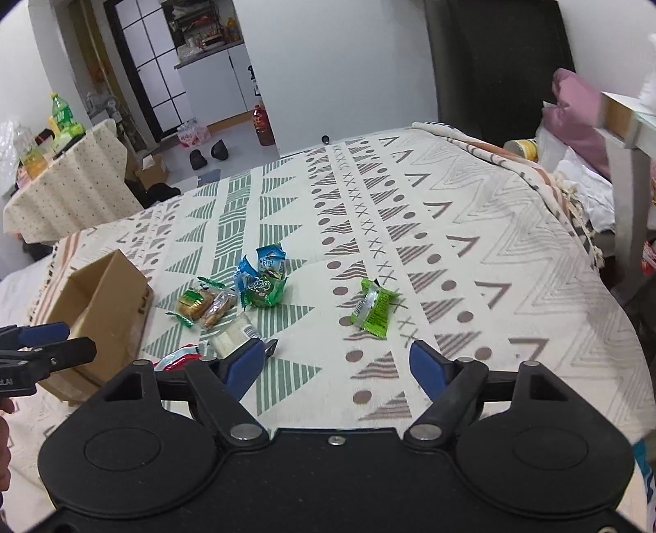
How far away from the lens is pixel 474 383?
0.249 ft

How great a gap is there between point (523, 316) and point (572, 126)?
0.376m

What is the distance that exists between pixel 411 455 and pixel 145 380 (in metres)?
0.073

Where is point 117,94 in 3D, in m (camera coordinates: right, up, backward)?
(-2.386, 1.912, -2.272)

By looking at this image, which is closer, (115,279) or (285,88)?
(115,279)

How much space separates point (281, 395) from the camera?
285 mm

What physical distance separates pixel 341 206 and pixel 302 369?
278 millimetres

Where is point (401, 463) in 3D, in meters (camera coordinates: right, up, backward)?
(0.012, -0.036, -0.048)

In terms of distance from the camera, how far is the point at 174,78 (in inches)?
95.76

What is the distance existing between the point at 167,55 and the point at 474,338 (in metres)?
3.545

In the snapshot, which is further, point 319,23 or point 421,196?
point 319,23

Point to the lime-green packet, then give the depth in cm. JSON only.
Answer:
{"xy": [372, 309], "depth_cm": 31.4}

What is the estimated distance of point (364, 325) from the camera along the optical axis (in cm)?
31.9

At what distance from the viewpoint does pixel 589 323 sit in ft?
0.777

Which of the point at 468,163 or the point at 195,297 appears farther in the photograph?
the point at 468,163

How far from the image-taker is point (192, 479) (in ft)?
0.129

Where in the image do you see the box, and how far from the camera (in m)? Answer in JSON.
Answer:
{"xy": [111, 303], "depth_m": 0.326}

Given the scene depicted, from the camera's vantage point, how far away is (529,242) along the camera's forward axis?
32.7cm

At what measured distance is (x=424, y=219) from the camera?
1.374 ft
